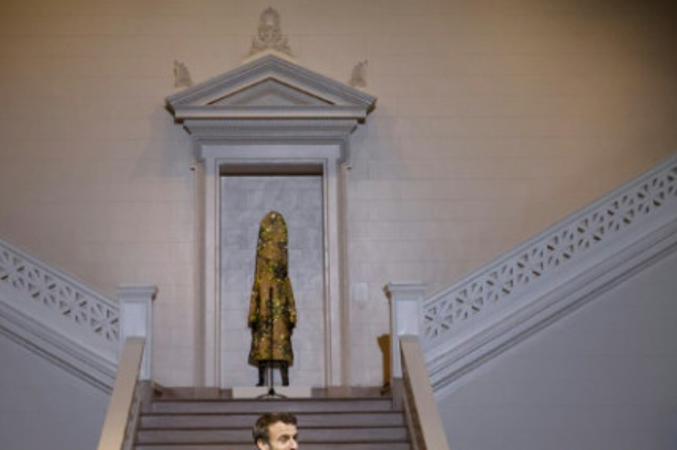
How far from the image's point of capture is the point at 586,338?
1363 cm

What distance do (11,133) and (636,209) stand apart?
329 inches

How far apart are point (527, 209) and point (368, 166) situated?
2259mm

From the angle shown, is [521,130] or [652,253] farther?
[521,130]

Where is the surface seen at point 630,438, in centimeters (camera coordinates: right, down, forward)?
(328, 240, 1353)

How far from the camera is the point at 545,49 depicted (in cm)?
1702

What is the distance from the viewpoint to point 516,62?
667 inches

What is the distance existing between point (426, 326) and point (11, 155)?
21.1 feet

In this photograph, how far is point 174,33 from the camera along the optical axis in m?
16.7

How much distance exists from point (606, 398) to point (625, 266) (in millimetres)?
1524

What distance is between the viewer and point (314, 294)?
16536 millimetres

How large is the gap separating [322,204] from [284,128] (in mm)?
1179

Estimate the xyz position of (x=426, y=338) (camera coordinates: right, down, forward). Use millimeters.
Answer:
(1008, 1298, 13680)

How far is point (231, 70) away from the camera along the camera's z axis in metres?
16.2

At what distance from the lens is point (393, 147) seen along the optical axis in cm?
1661

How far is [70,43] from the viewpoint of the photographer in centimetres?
1666

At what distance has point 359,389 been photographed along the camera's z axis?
15460mm

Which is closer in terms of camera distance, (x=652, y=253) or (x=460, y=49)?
(x=652, y=253)

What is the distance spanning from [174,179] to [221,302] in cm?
181

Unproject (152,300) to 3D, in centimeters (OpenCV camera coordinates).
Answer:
(-218, 89, 1393)

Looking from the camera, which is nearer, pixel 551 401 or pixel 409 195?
pixel 551 401
